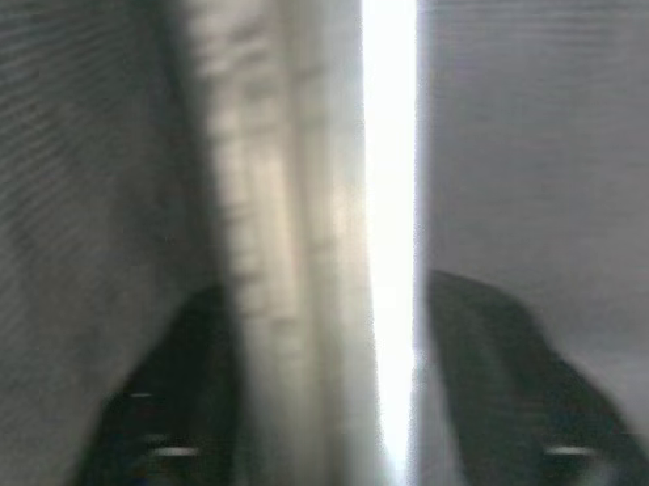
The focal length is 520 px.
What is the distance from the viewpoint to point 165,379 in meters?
0.068

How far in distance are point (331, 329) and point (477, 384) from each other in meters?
0.022

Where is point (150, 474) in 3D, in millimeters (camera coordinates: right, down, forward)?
(-20, 27, 59)

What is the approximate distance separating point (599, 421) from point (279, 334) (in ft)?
0.138

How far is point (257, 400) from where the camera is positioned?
79 millimetres

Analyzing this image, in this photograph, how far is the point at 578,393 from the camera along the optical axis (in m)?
0.066

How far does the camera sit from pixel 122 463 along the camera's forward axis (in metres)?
0.059

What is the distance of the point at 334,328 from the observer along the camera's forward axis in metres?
0.076

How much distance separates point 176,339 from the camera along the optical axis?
73 millimetres

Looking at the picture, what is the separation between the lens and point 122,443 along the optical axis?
0.200ft

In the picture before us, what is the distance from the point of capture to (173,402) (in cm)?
6.6

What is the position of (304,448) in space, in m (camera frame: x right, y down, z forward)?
(-0.003, 0.030, 0.075)

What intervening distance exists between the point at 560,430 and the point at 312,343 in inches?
1.31
